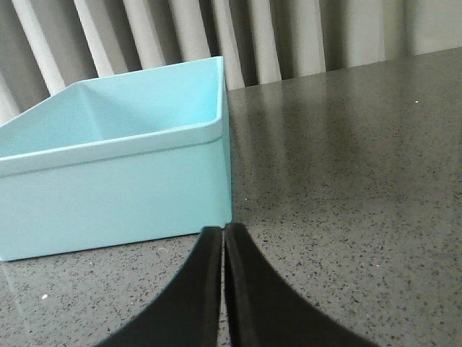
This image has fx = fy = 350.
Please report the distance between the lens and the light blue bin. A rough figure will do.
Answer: Close to 27 cm.
